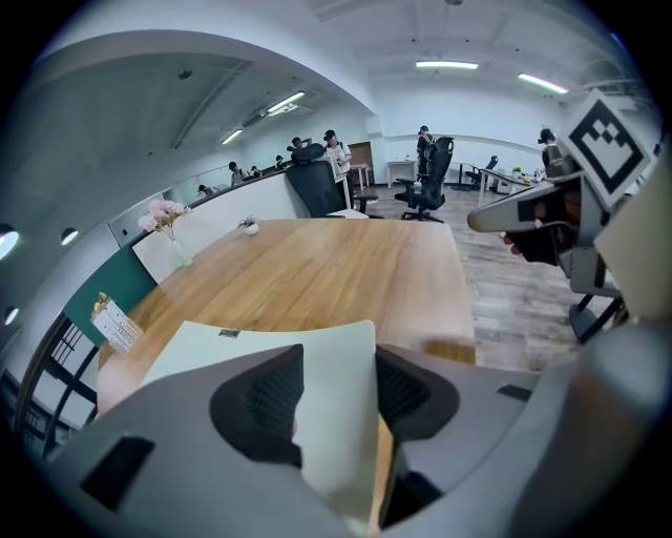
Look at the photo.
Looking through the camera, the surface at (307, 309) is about 27.6 centimetres away.
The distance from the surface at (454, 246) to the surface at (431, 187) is 165.8 centimetres.
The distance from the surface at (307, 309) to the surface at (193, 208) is 76.5 centimetres.
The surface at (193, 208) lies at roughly 56.9 centimetres from the camera.
